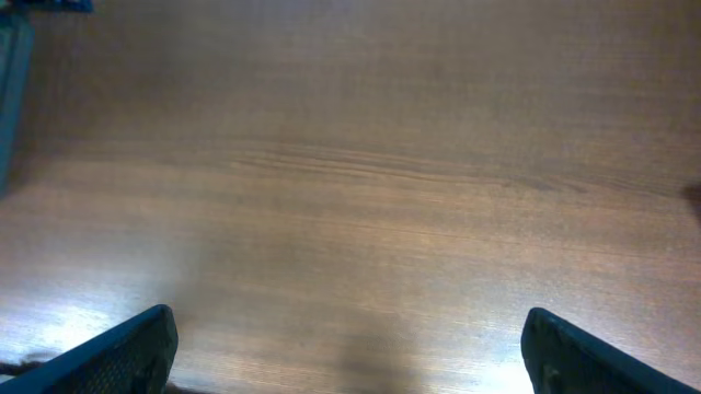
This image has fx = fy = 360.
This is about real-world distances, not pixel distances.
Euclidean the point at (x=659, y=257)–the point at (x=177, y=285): 633 mm
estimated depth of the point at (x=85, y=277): 522 mm
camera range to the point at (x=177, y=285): 504 mm
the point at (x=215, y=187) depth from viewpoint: 521 mm
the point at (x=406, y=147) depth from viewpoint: 496 mm
